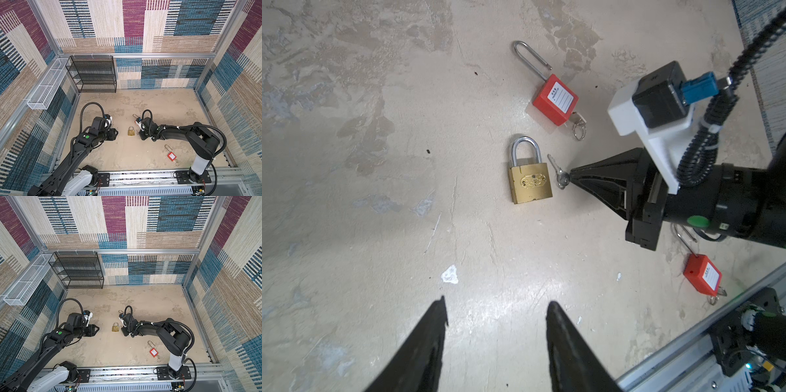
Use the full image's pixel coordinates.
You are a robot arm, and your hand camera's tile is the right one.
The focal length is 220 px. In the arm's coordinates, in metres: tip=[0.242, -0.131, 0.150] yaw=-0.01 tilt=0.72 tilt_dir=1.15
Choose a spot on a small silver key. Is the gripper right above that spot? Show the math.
Small silver key: at (560, 174)
Where the gripper would land: (448, 269)
Offset right in the image ≈ 0.139 m
Offset up in the image ≈ 0.102 m
Image right, in the arm's axes = (cos(yaw), sin(yaw)) = (cos(-0.01), sin(-0.01)) = (1.000, -0.010)
Image up, in the arm's axes = (-sin(yaw), cos(yaw)) = (0.010, 1.000)
Move = offset right × image right + offset up × image up = 0.139 × (1.000, -0.010) + 0.102 × (0.010, 1.000) = (0.140, 0.101) m
Target = tip + move = (0.242, -0.131) + (0.140, 0.101) = (0.382, -0.030) m
Length of the move = √(0.140² + 0.101²) = 0.173 m
Lined up (within 0.02 m)? 0.173 ≥ 0.02, so no
